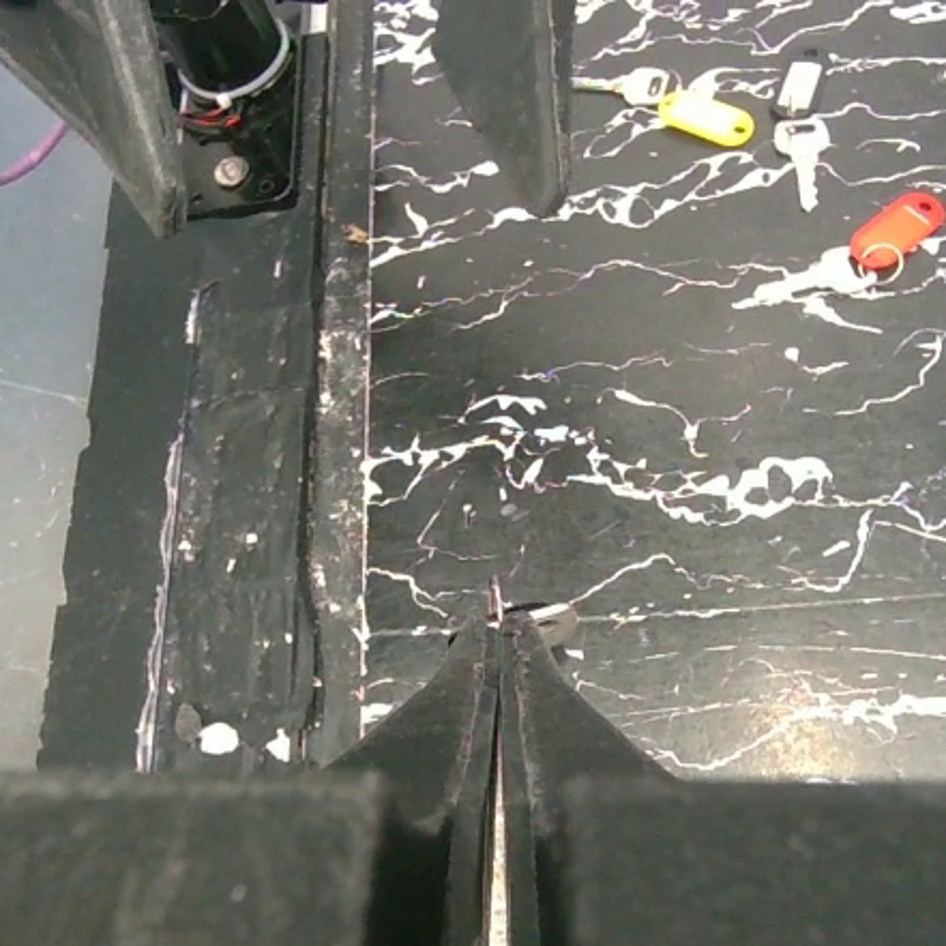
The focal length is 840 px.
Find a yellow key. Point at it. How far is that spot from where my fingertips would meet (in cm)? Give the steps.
Where the fingertips would meet: pixel (501, 635), depth ≈ 14.9 cm
Yellow key: pixel (702, 116), depth ≈ 41.8 cm
Ahead = object depth - fingertip depth = 41.8 - 14.9 = 26.9 cm
Right of the fingertips ≈ 9.8 cm
Down from the fingertips ≈ -22.3 cm
Straight-line distance = sqrt(ahead^2 + right^2 + down^2) = sqrt(26.9^2 + 9.8^2 + (-22.3)^2) = 36.3 cm
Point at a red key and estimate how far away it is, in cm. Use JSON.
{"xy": [917, 215], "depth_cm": 38.0}
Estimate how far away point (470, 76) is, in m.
0.22
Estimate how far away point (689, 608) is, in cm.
34.3
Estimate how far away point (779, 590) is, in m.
0.34
